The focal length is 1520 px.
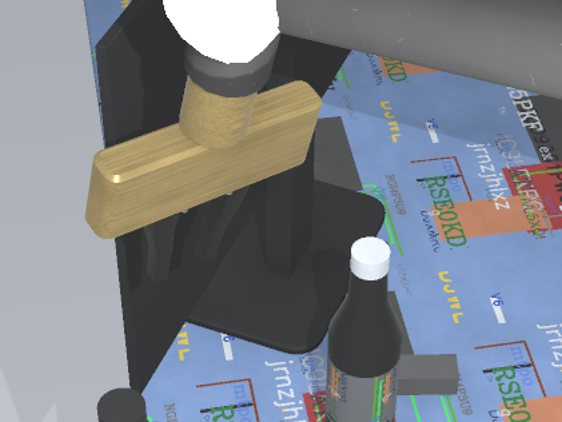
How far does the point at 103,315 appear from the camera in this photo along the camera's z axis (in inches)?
97.87

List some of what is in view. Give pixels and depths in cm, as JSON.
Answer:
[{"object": "block", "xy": [427, 374], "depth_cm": 134.3}, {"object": "bottle", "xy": [363, 361], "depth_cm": 120.6}]

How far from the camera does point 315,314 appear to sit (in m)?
1.41

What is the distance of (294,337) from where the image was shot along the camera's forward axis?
4.563ft

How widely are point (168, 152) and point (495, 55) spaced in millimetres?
238

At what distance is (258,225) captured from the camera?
4.904 ft

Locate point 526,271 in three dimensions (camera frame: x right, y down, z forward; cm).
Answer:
(23.8, 5.9, 146.5)

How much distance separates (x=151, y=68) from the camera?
1.05m

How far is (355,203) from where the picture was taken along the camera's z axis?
151.7 centimetres

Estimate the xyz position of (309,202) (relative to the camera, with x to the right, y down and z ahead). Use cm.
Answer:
(2.6, -0.8, 143.2)

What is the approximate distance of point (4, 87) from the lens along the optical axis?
289.7 cm

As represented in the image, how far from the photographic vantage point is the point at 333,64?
148.1 centimetres

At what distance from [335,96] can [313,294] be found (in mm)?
302
